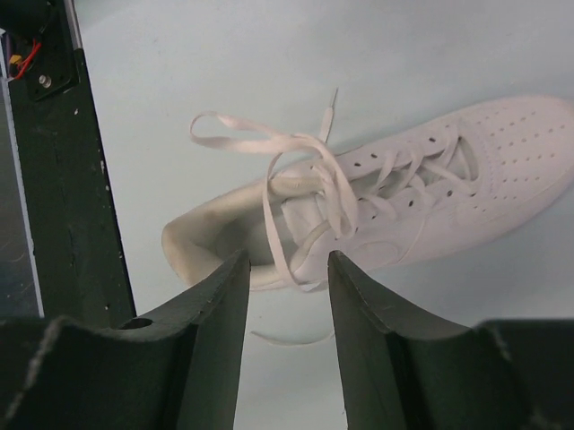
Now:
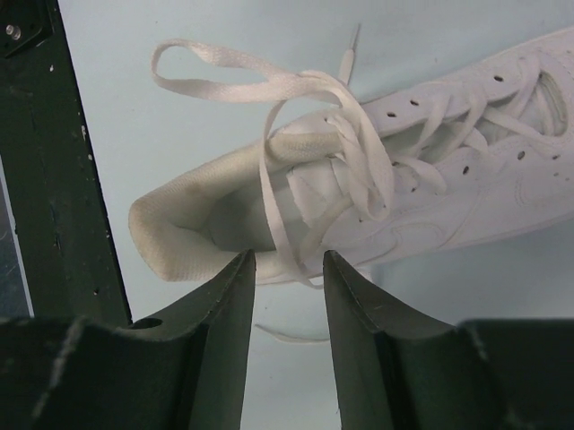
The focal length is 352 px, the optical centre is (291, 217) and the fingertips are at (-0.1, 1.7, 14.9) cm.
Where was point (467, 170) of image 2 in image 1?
[412, 203]
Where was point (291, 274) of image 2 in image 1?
[285, 281]
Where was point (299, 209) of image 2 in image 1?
[290, 231]
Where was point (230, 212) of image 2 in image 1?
[233, 235]
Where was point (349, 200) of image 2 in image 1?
[327, 224]
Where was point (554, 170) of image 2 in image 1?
[473, 204]
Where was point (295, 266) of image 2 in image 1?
[289, 274]
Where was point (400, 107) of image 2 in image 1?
[363, 158]
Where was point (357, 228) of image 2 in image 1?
[333, 245]
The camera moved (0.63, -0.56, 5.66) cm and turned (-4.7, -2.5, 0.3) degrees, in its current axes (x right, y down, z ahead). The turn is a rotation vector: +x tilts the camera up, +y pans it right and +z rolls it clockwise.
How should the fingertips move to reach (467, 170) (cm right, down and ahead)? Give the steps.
Same point in image 1: (412, 203)
Lens distortion: small
With the camera's turn undone = (412, 203) rotated by (4.7, 2.5, -0.3) degrees = (430, 173)
Disparity in x = 430 - 467 = -37 px
Pixels from centre = 430 - 291 = 139 px
Depth = (focal length * move right - pixels from centre * move ahead) / disparity = (352 * 0.63 - 139 * 5.66) / (-37) = (221.76 - 786.74) / (-37) = -564.98 / (-37) = 15.3 cm
Right of the camera: about 7.8 cm
Down from the camera: about -2.0 cm
Offset = (right, down, depth) - fingertips = (7.8, -2.0, 15.3) - (-0.1, 1.7, 14.9) = (7.9, -3.7, 0.4) cm
Between the fingers? no
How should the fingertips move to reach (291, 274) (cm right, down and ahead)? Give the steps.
Same point in image 1: (285, 281)
Lens distortion: small
With the camera's turn undone = (285, 281) rotated by (4.7, 2.5, -0.3) degrees = (301, 252)
Disparity in y = 252 - 274 = -22 px
Pixels from centre = 252 - 217 = 35 px
Depth = (focal length * move down - pixels from centre * move ahead) / disparity = (352 * (-0.56) - 35 * 5.66) / (-22) = (-197.12 - 198.1) / (-22) = -395.22 / (-22) = 18.0 cm
Right of the camera = (x - centre x) * depth / focal length = (291 - 291) * 18.0 / 352 = 0.0 cm
Down from the camera = (y - centre y) * depth / focal length = (274 - 217) * 18.0 / 352 = 2.9 cm
Offset = (right, down, depth) - fingertips = (0.0, 2.9, 18.0) - (-0.1, 1.7, 14.9) = (0.1, 1.2, 3.1) cm
Between the fingers? no
